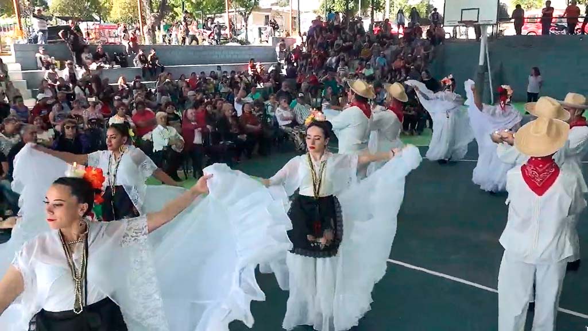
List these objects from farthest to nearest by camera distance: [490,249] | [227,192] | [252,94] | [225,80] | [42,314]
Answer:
[225,80]
[252,94]
[490,249]
[227,192]
[42,314]

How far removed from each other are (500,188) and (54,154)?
6.22 meters

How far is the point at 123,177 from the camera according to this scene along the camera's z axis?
4.71 metres

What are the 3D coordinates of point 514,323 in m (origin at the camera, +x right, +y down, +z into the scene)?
(1.54, 1.10, 3.72)

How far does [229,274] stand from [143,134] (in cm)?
719

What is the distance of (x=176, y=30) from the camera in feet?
79.0

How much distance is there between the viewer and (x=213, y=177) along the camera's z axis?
3016mm

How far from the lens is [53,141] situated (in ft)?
28.0

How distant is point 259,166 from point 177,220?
663 cm

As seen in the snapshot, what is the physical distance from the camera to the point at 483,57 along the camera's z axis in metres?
12.9

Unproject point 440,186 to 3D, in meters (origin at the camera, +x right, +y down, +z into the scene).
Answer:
(2.36, 0.34, 8.59)

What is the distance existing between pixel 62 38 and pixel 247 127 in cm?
940

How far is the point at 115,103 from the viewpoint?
36.1 ft

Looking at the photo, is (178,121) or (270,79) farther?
(270,79)

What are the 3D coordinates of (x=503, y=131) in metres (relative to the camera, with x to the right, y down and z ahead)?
(1.56, -0.25, 3.95)

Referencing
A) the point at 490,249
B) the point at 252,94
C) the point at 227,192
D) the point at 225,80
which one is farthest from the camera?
the point at 225,80

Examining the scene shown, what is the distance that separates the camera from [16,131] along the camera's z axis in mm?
7527

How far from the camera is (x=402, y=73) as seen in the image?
669 inches

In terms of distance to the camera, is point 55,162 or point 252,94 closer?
point 55,162

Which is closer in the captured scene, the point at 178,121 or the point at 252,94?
the point at 178,121

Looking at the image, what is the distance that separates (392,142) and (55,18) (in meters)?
20.5

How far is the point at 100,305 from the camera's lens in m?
2.61

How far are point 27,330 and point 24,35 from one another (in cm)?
1905
